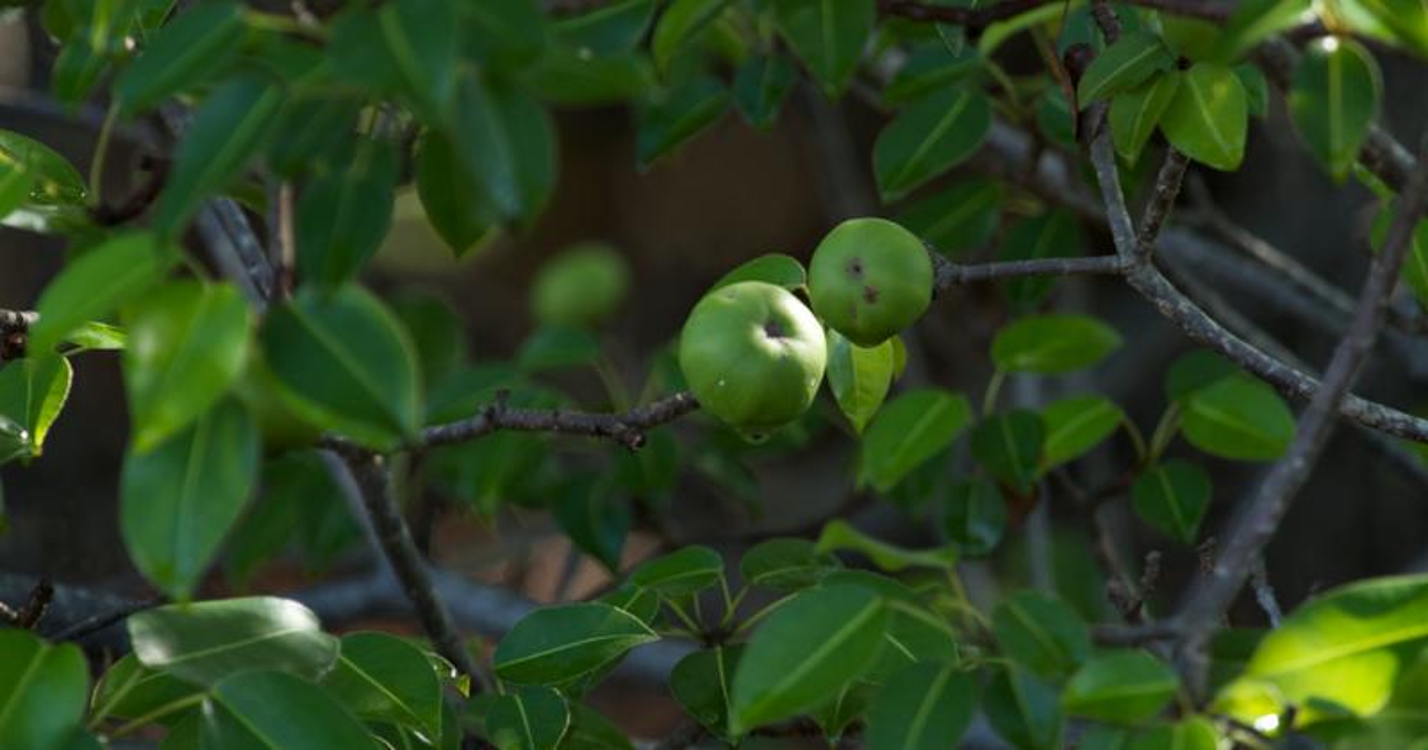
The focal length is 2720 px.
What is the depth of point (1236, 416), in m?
0.86
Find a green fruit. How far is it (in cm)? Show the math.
Pixel: (752, 356)
Edges: (716, 290), (789, 420)
Size in the image = sqrt((789 - 716)**2 + (420 - 290)**2) = 149 px
Actual size ~ 3.8 cm
Distance = focal length * actual size / size in the image = 2720 * 3.8 / 149 = 69.4 cm
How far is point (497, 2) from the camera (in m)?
0.56
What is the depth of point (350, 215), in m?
0.56
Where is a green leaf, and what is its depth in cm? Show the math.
Pixel: (231, 638)
Edges: (129, 638), (336, 640)
Size in the image = sqrt((336 - 129)**2 + (640 - 638)**2) = 207 px
Actual size ~ 4.8 cm
Distance = focal length * actual size / size in the image = 2720 * 4.8 / 207 = 63.1 cm
